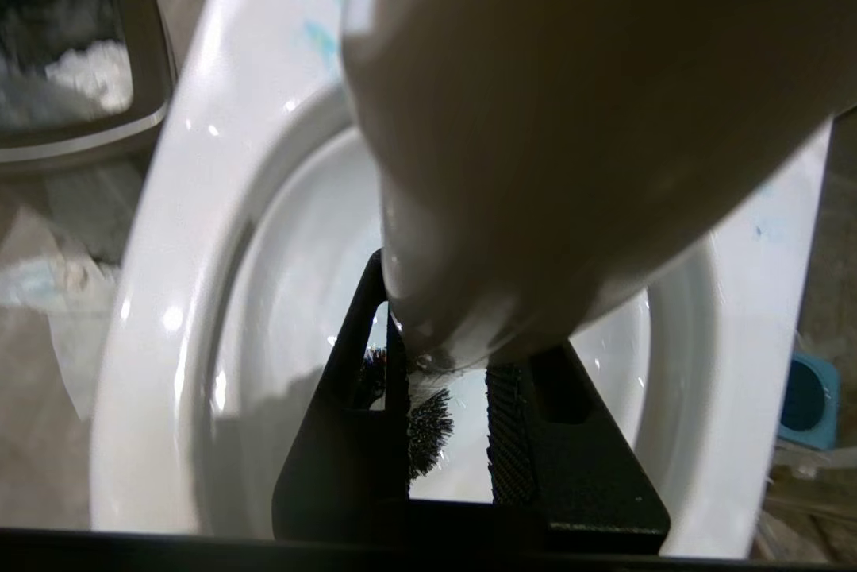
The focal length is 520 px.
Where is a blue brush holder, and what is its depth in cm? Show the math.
Position in the image: (808, 394)
Opposite edges: (804, 448), (821, 359)
Apparent size = sqrt((821 - 804)**2 + (448 - 359)**2) = 91 px
Actual size ~ 10.3 cm
Distance from the camera = focal length * actual size / apparent size = 520 * 10.3 / 91 = 58.9 cm
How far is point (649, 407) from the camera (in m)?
0.34
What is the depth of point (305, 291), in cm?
37.5
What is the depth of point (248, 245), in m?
0.31
